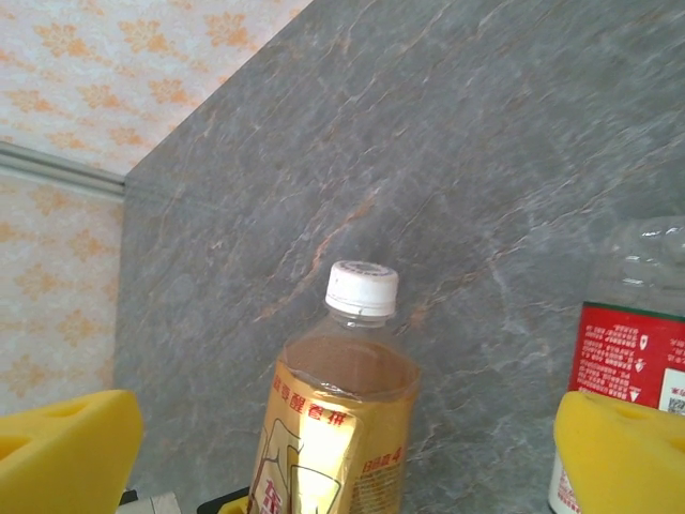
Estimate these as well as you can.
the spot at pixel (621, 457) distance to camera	2.9 in
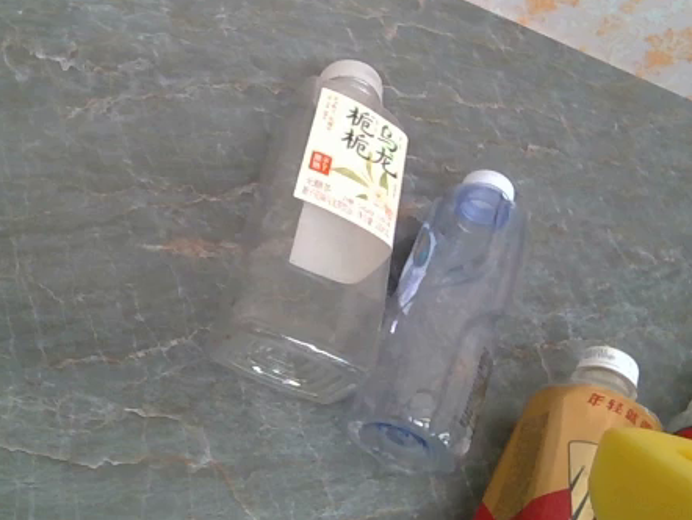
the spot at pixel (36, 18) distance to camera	12.4 in
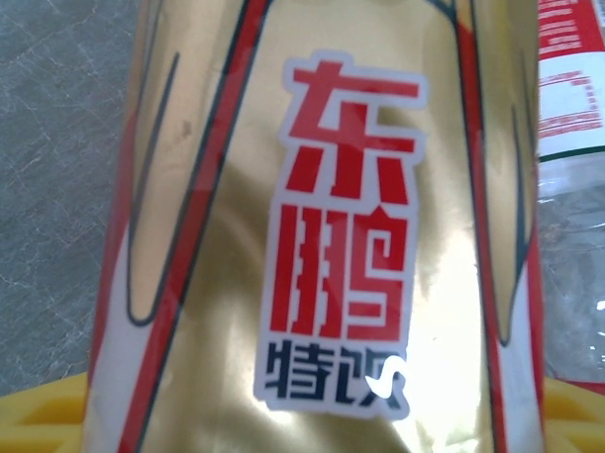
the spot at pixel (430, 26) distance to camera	2.5 in
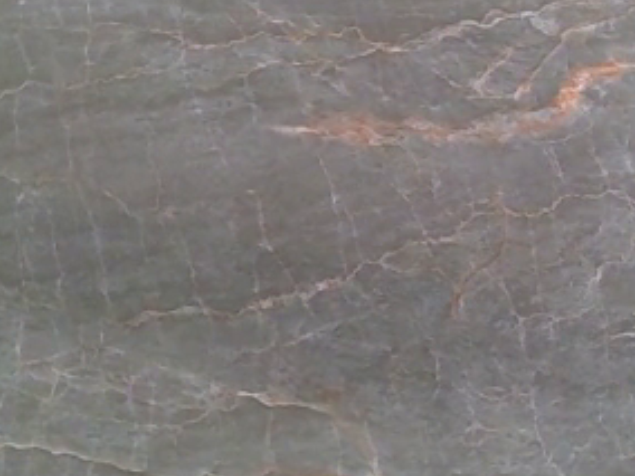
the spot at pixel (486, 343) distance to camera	9.6 in
